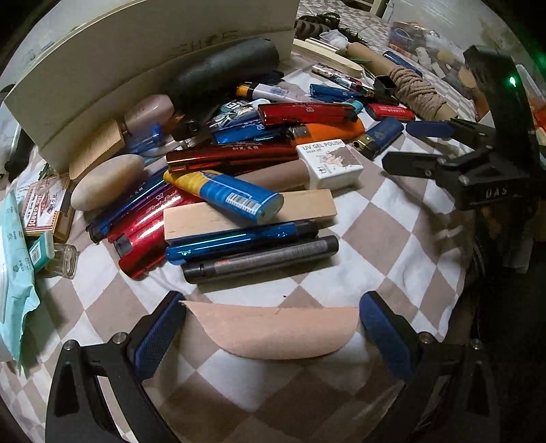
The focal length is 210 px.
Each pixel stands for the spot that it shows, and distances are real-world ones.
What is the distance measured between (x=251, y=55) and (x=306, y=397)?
0.253 metres

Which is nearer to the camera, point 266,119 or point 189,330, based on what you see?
point 189,330

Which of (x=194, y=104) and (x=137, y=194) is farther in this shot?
(x=194, y=104)

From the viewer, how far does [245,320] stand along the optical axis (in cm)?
9.3

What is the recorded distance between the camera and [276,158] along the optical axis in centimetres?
12.4

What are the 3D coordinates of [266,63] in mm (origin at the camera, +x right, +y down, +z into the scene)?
(-4, -160, 149)

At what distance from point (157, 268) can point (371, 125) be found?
221mm

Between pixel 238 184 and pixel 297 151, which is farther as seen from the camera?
pixel 297 151

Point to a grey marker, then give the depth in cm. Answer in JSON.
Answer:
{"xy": [261, 261], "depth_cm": 9.9}

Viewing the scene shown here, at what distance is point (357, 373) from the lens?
0.090 m

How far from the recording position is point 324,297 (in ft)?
0.355

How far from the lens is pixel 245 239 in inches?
4.04

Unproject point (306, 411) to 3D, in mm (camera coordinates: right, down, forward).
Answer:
(19, 95, 81)

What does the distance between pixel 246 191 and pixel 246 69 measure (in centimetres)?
13.8

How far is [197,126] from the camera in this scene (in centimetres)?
11.8

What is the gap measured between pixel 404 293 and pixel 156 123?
22.0 centimetres

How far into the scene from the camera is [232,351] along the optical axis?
88mm

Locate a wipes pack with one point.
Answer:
[14, 273]

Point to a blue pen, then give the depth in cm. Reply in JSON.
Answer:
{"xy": [239, 240], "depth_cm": 10.2}

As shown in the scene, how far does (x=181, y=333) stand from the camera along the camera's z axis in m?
0.094
